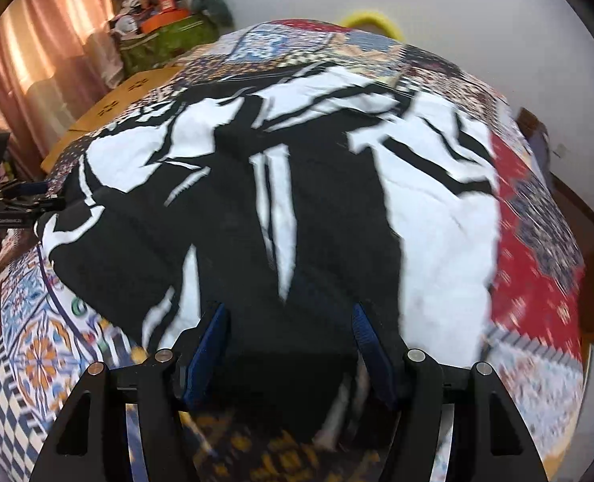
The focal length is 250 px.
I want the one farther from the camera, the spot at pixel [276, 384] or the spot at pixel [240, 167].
the spot at pixel [240, 167]
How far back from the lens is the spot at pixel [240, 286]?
12.3 centimetres
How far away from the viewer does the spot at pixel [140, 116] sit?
25.4 centimetres
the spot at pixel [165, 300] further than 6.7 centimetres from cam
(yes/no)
yes
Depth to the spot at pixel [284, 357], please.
10.5 centimetres
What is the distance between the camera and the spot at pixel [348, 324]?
11.1 centimetres
